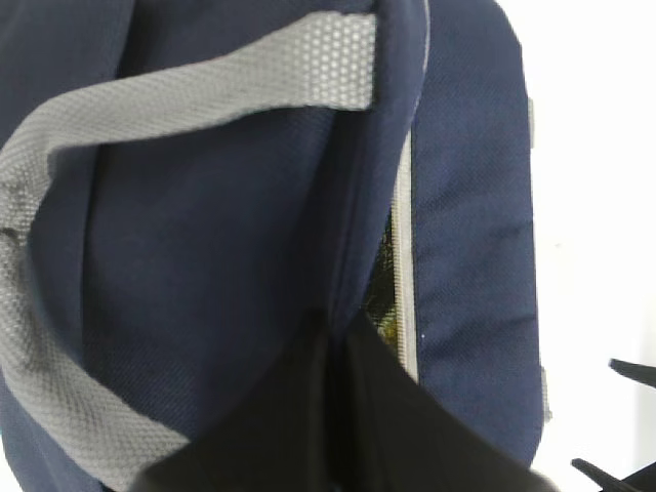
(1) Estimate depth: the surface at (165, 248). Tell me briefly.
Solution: Looks like 5.8 in.
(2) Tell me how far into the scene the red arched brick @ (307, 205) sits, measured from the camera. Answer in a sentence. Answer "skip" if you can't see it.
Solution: skip
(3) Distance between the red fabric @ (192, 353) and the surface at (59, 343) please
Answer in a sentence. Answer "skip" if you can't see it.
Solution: skip
